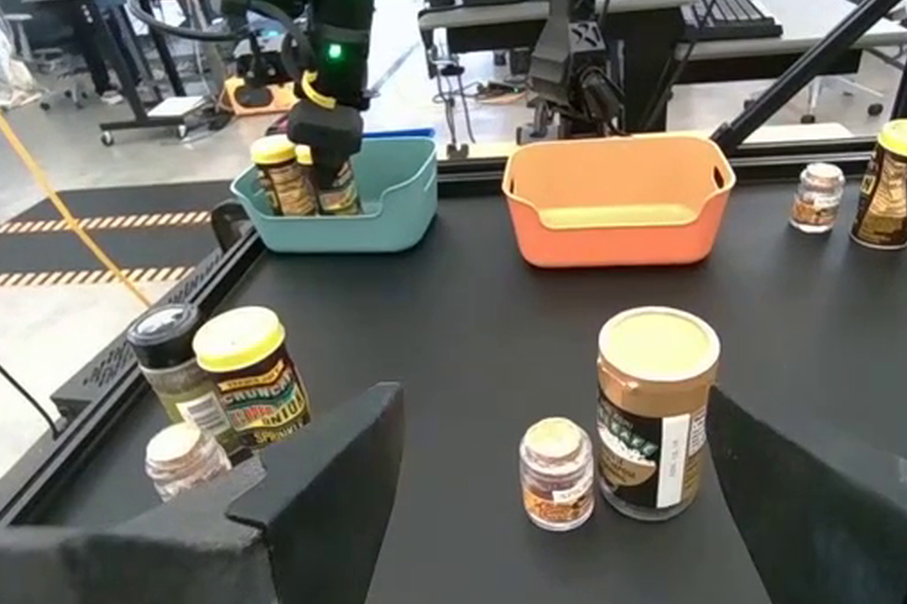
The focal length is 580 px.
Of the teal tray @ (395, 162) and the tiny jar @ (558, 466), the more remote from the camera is the teal tray.
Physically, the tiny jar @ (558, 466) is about 6.6 cm in length.
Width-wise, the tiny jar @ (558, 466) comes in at 3.9 cm.
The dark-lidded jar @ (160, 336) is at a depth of 35.0 cm.
